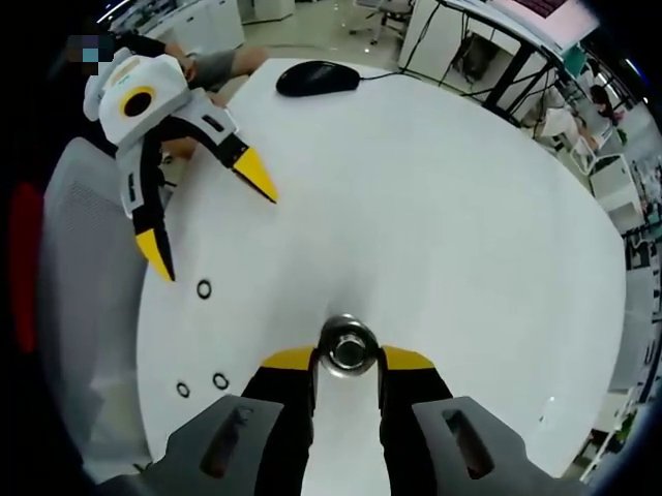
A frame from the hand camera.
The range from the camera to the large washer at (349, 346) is 0.122 m.
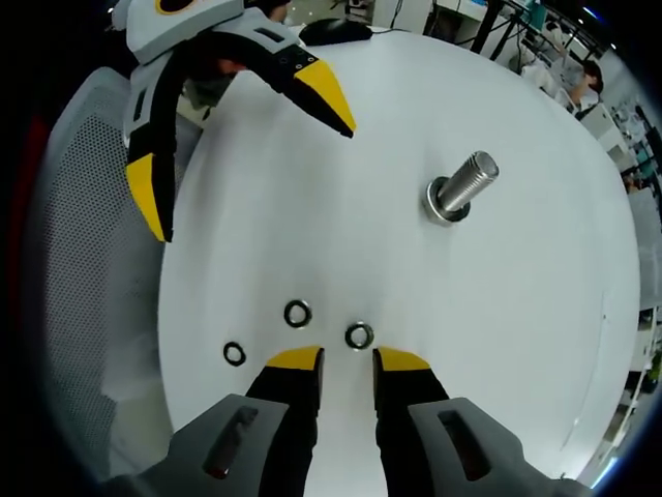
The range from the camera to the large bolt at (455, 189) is 0.117 m.
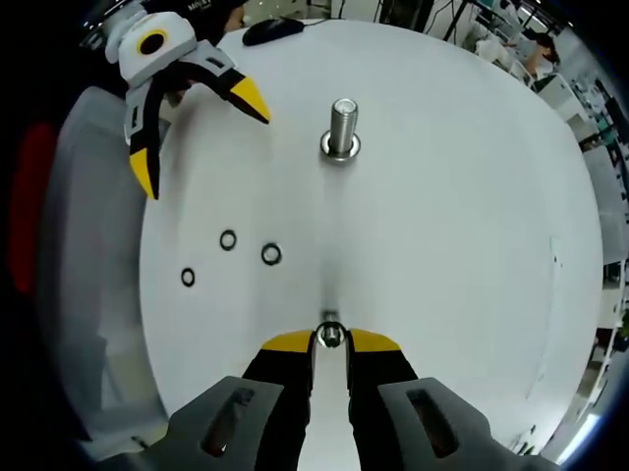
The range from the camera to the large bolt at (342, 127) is 0.135 m.
